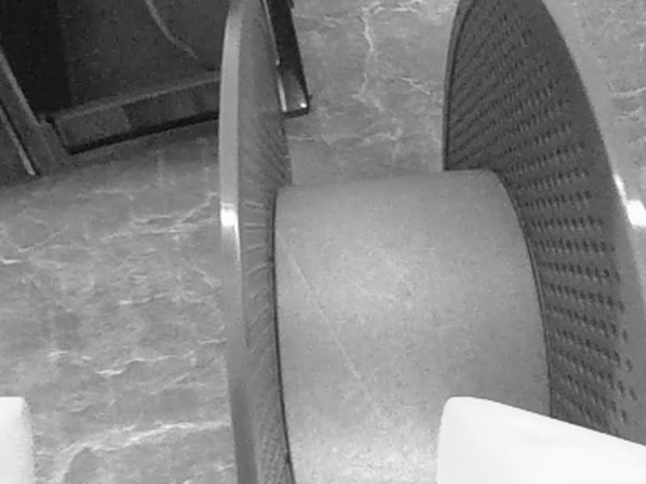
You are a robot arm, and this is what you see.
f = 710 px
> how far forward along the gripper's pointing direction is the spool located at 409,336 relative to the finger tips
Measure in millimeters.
54 mm
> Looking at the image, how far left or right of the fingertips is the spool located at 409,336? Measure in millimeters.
right: 38 mm
